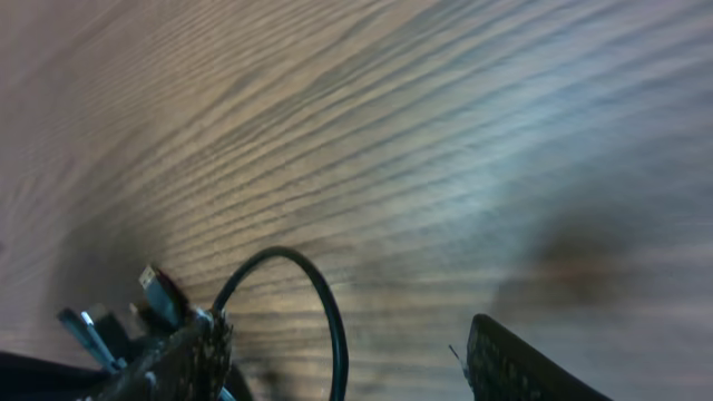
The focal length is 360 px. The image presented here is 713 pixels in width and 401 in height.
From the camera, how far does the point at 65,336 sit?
0.894 feet

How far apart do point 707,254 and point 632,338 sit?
0.034 m

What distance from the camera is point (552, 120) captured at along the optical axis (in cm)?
12.9

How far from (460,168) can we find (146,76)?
212 millimetres

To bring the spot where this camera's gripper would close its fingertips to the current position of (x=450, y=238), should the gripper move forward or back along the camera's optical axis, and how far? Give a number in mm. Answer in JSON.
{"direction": "forward", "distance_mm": 49}

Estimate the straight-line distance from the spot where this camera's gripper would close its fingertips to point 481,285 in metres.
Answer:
0.065

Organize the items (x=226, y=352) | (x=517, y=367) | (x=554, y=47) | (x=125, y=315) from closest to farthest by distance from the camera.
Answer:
1. (x=517, y=367)
2. (x=226, y=352)
3. (x=554, y=47)
4. (x=125, y=315)

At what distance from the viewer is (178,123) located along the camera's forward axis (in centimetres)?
21.9

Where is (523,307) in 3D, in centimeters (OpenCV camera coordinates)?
(6.2, 4.0, 13.1)

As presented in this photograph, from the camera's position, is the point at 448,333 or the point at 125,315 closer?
the point at 448,333

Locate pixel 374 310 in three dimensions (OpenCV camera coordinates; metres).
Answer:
(0.009, 0.049, 0.158)

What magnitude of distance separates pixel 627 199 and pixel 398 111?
3.49 inches

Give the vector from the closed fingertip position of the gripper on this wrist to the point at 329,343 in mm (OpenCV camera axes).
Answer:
(-11, 32, 73)

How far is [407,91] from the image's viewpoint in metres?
0.154

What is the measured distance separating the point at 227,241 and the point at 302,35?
11.5cm

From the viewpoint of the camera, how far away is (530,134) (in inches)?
5.19

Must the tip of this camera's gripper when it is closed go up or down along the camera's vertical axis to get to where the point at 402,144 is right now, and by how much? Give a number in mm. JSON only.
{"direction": "up", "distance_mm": 58}

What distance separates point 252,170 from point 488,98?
12.0 cm

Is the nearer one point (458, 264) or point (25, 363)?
point (458, 264)

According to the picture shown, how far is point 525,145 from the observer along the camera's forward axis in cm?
13.3

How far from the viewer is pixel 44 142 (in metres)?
0.295

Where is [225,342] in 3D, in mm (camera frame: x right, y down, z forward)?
(-32, 36, 90)

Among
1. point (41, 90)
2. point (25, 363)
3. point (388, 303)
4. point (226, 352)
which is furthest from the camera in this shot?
point (41, 90)

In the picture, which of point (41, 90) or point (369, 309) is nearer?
point (369, 309)

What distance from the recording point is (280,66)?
185 millimetres

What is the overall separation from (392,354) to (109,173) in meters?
0.228

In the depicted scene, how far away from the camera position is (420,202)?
0.150m
